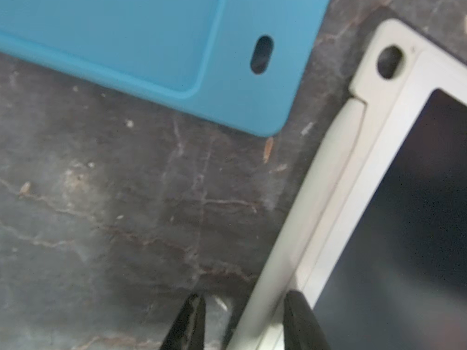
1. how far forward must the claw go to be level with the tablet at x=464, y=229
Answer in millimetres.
about 9 millimetres
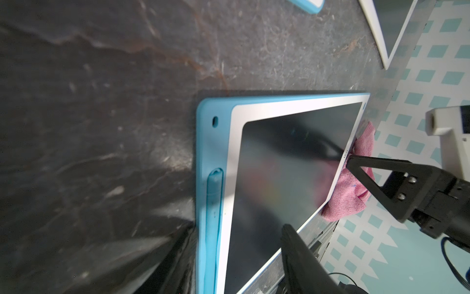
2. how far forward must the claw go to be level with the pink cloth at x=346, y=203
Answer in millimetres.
about 161 millimetres
